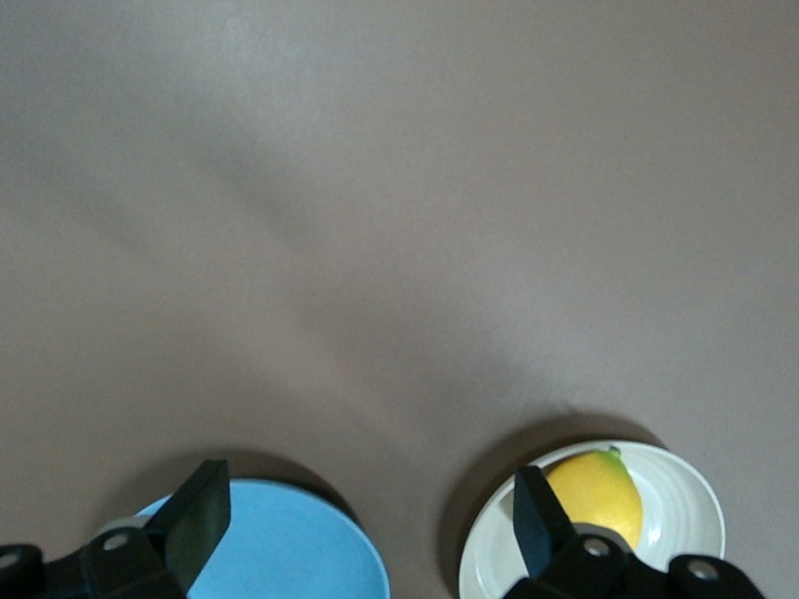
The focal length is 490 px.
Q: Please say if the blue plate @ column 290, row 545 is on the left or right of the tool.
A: left
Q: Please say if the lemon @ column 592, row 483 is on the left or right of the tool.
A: right
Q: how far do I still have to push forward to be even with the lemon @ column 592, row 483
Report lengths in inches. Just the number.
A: 5
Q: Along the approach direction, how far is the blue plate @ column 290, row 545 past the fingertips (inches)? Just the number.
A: 6
